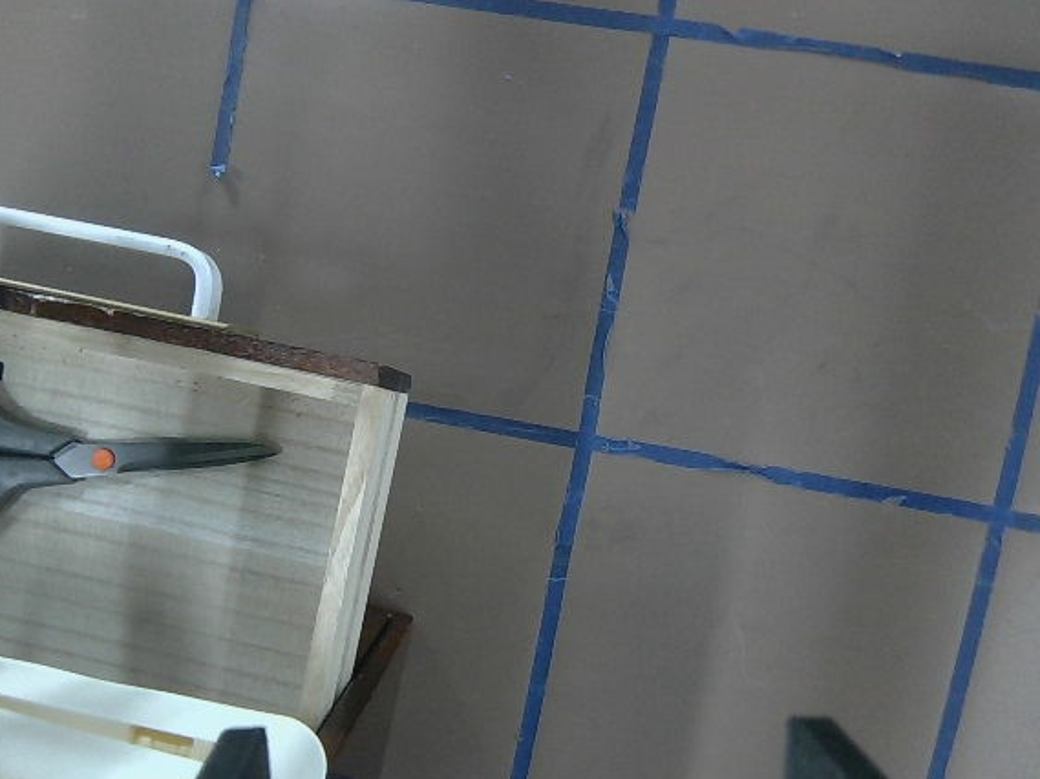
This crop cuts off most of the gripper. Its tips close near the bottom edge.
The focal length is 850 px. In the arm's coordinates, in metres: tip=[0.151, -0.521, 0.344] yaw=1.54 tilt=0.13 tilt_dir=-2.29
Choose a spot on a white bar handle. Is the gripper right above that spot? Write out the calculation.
White bar handle: pixel (209, 284)
Going straight down, the gripper lands at: (540, 525)
Error right in the picture ≈ -0.137 m
Error up in the picture ≈ 0.123 m
Picture right, in the arm's axes = (cos(yaw), sin(yaw)) = (cos(1.54), sin(1.54)) = (0.031, 1.000)
Picture up, in the arm's axes = (-sin(yaw), cos(yaw)) = (-1.000, 0.031)
Move = error right × picture right + error up × picture up = -0.137 × (0.031, 1.000) + 0.123 × (-1.000, 0.031) = (-0.127, -0.133) m
New position = tip + move = (0.151, -0.521) + (-0.127, -0.133) = (0.024, -0.654) m
Distance to move = √((-0.127)² + (-0.133)²) = 0.184 m
Lined up (within 0.02 m)? 0.184 ≥ 0.02, so no
